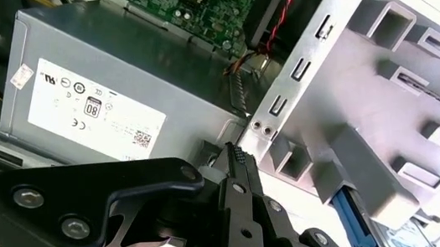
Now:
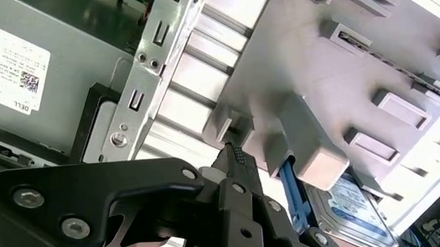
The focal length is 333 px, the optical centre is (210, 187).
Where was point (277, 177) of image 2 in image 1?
[330, 204]
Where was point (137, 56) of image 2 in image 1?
[251, 123]
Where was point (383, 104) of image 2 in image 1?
[433, 137]
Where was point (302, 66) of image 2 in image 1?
[357, 101]
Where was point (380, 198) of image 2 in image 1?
[426, 224]
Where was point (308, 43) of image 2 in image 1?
[366, 82]
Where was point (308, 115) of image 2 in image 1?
[370, 152]
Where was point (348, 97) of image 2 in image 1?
[398, 129]
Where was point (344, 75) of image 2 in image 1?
[396, 110]
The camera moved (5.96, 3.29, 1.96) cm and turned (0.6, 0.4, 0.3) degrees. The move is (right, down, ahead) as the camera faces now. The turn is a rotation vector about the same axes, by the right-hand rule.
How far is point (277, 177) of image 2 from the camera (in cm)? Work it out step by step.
In image 1: (330, 204)
Lens distortion: small
With the camera's turn undone = (330, 204) rotated by (-0.6, -0.4, -0.3) degrees = (328, 207)
Shift in x = 328 - 277 = 51 px
Pixels from centre = 328 - 210 = 118 px
Depth = (focal length × move right - pixels from centre × move ahead) / shift = (333 × 5.96 - 118 × 1.96) / 51 = (1984.68 - 231.28) / 51 = 1753.4 / 51 = 34.4 cm
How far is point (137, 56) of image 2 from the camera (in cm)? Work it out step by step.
In image 1: (251, 123)
Lens distortion: small
With the camera's turn undone = (251, 123) rotated by (-0.6, -0.4, -0.3) degrees = (248, 126)
Shift in x = 248 - 137 = 111 px
Pixels from centre = 248 - 210 = 38 px
Depth = (focal length × move right - pixels from centre × move ahead) / shift = (333 × 5.96 - 38 × 1.96) / 111 = (1984.68 - 74.48) / 111 = 1910.2 / 111 = 17.2 cm
